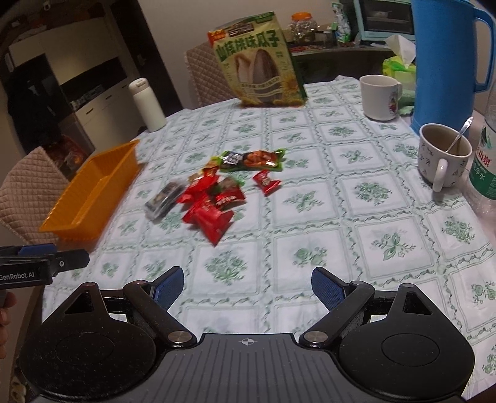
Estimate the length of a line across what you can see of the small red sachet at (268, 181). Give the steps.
Actual size ≈ 3.8 cm
Edge pixels: (260, 171), (275, 191)
Size in pixels = √((275 − 260)² + (191 − 171)²) = 25 px
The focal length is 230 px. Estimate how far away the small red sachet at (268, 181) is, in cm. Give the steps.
Distance from the camera = focal length × actual size ÷ size in pixels = 230 × 3.8 ÷ 25 = 35.0 cm
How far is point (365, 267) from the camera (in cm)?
21.8
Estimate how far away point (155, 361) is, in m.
0.04
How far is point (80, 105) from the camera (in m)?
1.87
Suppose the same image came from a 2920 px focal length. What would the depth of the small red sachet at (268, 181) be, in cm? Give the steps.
Distance from the camera = focal length × actual size ÷ size in pixels = 2920 × 3.8 ÷ 25 = 443.8 cm
